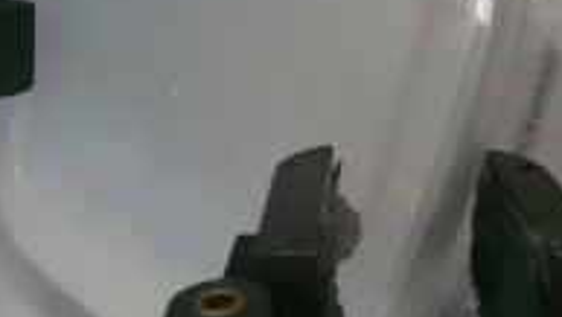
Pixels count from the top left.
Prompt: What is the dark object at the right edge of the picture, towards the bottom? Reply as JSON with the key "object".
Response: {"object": "gripper finger"}

Prompt: Please determine how far apart the surface at (x=33, y=109) and the container at (x=246, y=65) are. Reply in plain English.
Response: 8.3 cm

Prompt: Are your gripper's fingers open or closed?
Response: Open

Prompt: Say whether the container at (x=246, y=65) is located less than 20 cm from the camera that shot this. Return a boolean.
Response: True

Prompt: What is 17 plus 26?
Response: 43

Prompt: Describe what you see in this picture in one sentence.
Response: A dark gripper with two worn-looking fingers is held over a pale, smooth plastic surface with rounded corners and a raised rim, which looks like a container.

Prompt: Where along the depth axis is the surface at (x=377, y=135), counting from the camera? Reply in plain English.
Response: About 9.7 cm.

